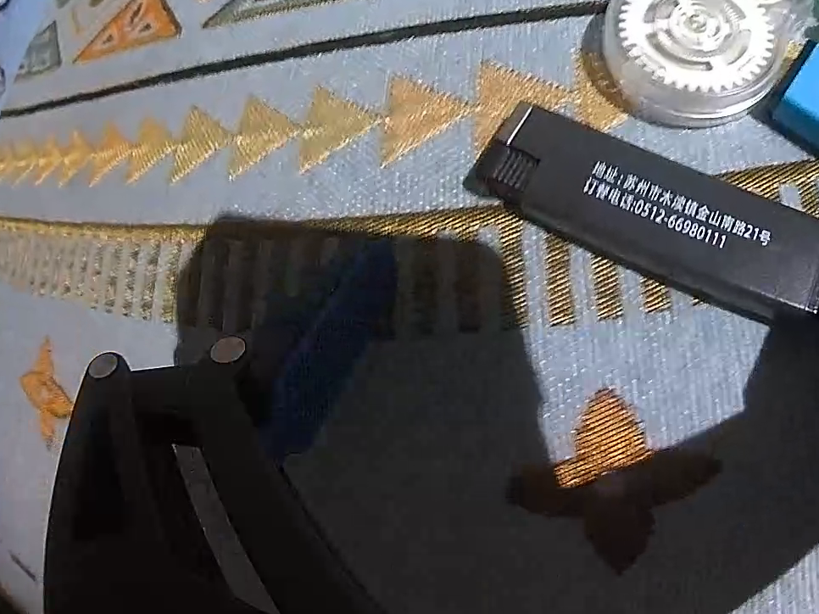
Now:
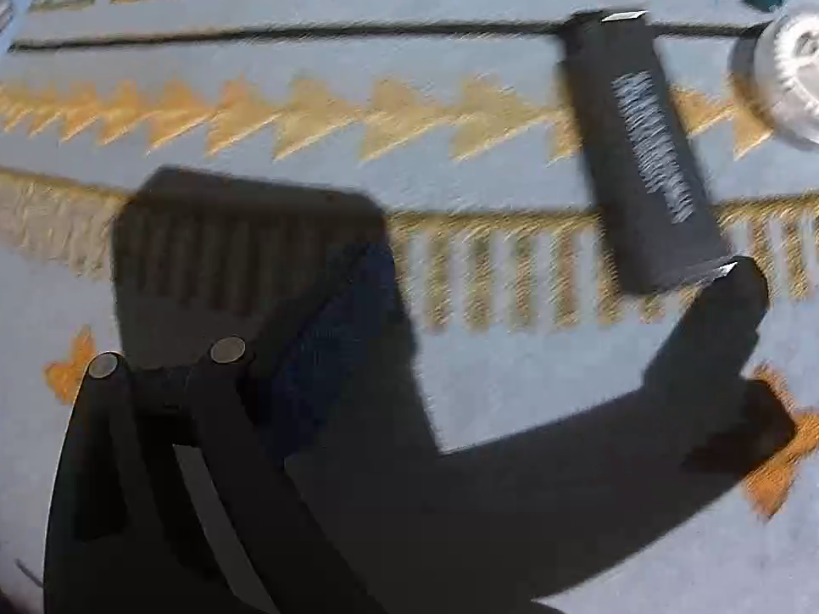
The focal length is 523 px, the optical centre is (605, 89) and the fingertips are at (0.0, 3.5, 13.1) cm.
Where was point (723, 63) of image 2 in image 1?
[574, 43]
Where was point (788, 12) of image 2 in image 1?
out of view
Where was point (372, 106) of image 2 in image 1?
[240, 128]
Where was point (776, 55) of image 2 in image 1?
[621, 23]
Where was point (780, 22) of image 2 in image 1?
out of view
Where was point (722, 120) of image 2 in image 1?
[567, 105]
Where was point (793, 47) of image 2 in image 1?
[645, 10]
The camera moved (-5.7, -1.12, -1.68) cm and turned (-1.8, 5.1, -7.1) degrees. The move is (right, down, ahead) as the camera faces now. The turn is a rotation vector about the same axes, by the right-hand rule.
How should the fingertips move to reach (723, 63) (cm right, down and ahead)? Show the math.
In image 1: (574, 43)
Lens distortion: small
With the camera's turn undone = (574, 43) rotated by (1.8, -5.1, 7.1) degrees = (534, 20)
Parallax in x = 534 - 723 = -189 px
Pixels from centre = 534 - 605 = -71 px
Depth = (focal length × move right - pixels from centre × move ahead) / parallax = (523 × (-5.7) - (-71) × (-1.68)) / (-189) = (-2981.1 - 119.28) / (-189) = -3100.38 / (-189) = 16.4 cm
Right of the camera = (x - centre x) × depth / focal length = (723 - 605) × 16.4 / 523 = 3.7 cm
Down from the camera = (y - centre y) × depth / focal length = (63 - 89) × 16.4 / 523 = -0.8 cm
Offset = (right, down, depth) - fingertips = (3.7, -0.8, 16.4) - (0.0, 3.5, 13.1) = (3.7, -4.3, 3.3) cm
Between the fingers? no
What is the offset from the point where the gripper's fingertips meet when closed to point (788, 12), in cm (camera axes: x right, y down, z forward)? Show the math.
In image 1: out of view, so can't triangulate
Depth by eye ≈ 16.1 cm
Right of the camera ≈ 5.9 cm
Down from the camera ≈ -2.5 cm
Offset = (right, down, depth) - fingertips = (5.9, -2.5, 16.1) - (0.0, 3.5, 13.1) = (5.9, -6.0, 3.0) cm
Between the fingers? no
